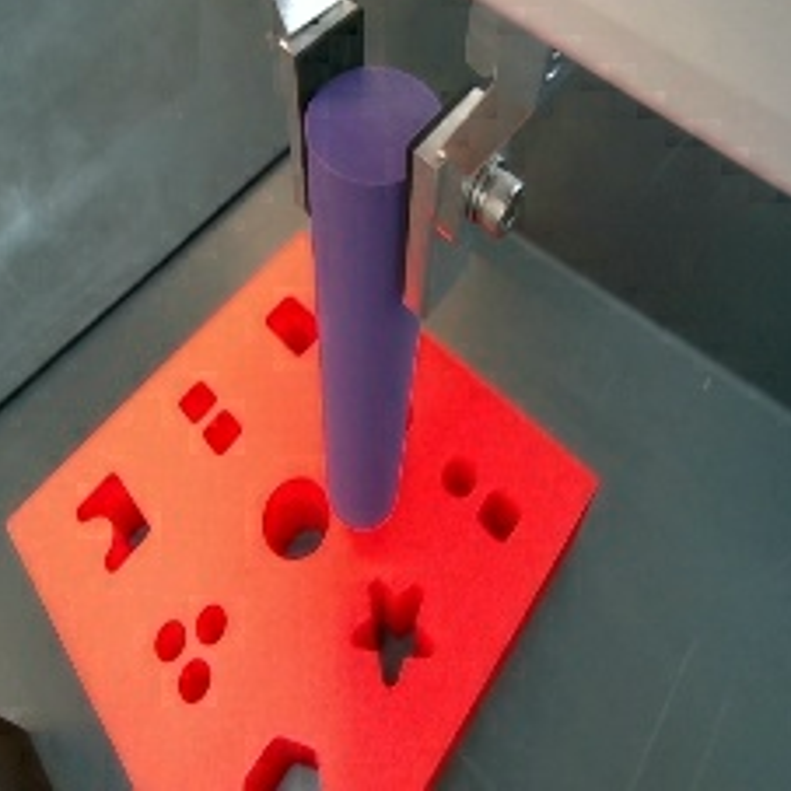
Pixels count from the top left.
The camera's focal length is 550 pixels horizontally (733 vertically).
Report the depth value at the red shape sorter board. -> 277 mm
